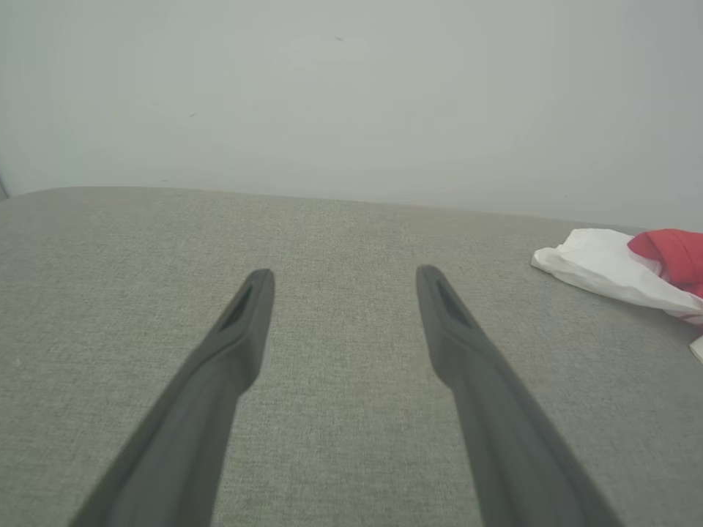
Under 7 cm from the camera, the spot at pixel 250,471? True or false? False.
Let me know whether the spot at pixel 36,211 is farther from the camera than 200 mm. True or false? True.
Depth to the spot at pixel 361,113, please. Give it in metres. 0.527 m.
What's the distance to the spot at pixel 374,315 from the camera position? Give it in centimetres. 26.0 cm.
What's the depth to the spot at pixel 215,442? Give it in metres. 0.071 m.
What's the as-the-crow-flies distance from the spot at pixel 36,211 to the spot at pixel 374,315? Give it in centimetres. 36.2 cm.
